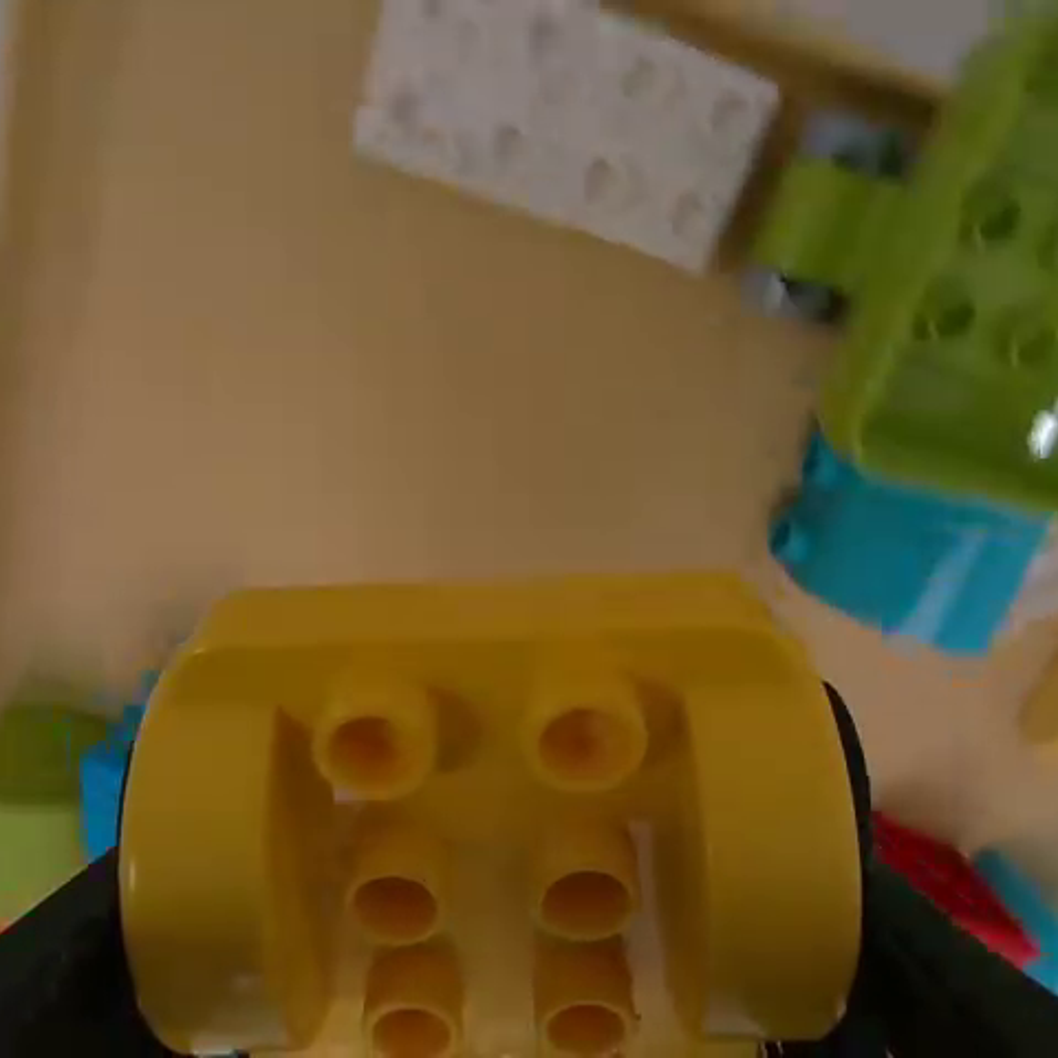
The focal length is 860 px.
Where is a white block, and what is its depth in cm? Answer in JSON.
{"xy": [571, 113], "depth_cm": 13.8}
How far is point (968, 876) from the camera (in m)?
0.204
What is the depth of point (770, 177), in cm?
15.2
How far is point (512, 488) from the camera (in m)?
0.172
